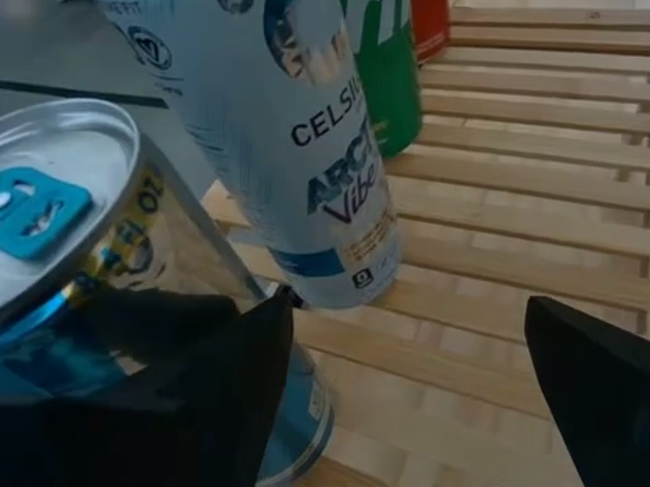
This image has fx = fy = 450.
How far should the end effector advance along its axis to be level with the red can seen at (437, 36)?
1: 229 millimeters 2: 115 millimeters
1
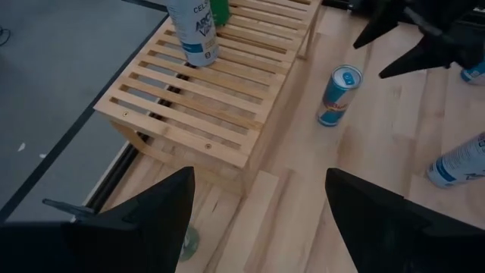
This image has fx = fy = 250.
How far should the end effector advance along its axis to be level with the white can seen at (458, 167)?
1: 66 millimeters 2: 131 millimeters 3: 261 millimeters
3
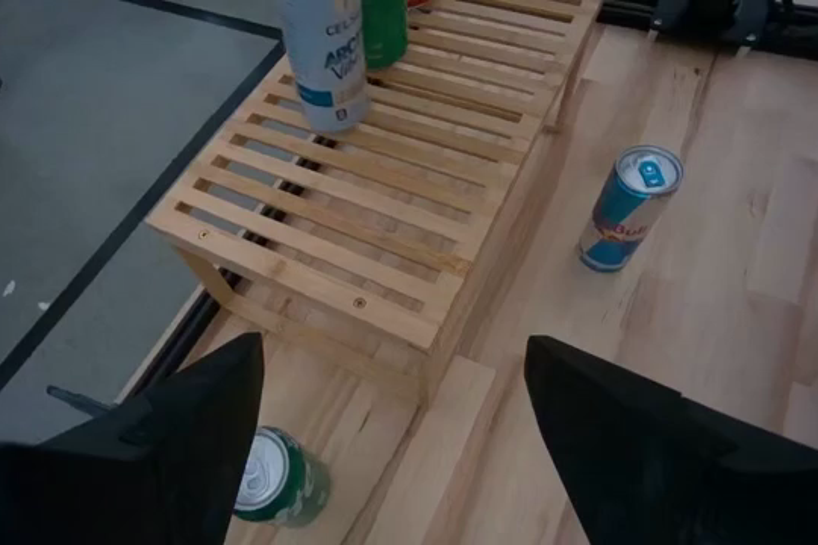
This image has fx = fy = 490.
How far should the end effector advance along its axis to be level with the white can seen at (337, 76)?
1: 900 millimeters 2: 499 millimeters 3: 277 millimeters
3
